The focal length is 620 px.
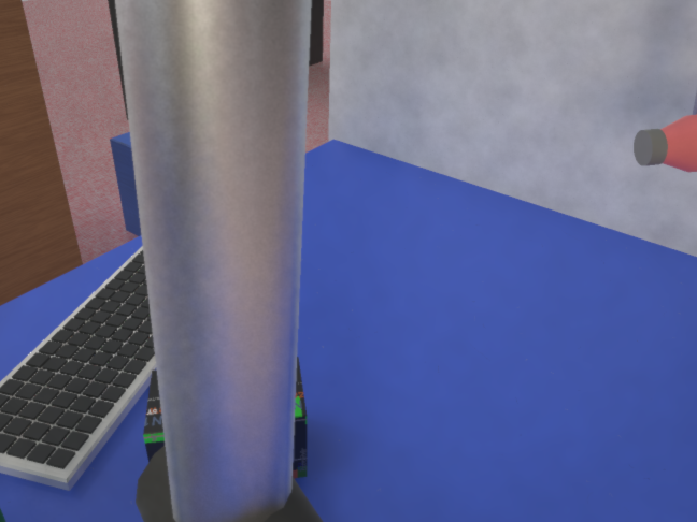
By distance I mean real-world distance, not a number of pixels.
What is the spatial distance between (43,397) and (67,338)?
0.271 ft

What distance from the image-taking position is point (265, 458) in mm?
311

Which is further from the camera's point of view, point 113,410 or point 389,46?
point 389,46

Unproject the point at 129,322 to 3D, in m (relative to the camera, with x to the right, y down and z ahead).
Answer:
(-0.237, 0.067, 0.682)

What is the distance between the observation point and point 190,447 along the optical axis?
0.987 feet

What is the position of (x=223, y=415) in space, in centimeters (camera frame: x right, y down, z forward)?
(-5.7, 7.0, 28.5)

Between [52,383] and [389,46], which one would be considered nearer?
[52,383]

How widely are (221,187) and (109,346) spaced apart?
485mm

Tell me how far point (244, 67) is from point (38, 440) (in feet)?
1.559

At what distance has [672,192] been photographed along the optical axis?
2.773ft

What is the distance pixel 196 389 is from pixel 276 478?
0.084 m

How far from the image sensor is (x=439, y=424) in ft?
1.964

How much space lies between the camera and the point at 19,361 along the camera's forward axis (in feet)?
2.140

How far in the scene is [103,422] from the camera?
0.572 m

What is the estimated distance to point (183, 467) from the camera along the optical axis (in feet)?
1.025

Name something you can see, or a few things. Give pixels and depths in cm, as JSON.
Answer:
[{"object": "keyboard", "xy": [66, 389], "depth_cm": 60.0}]

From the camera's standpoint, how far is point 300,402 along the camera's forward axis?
0.514 metres
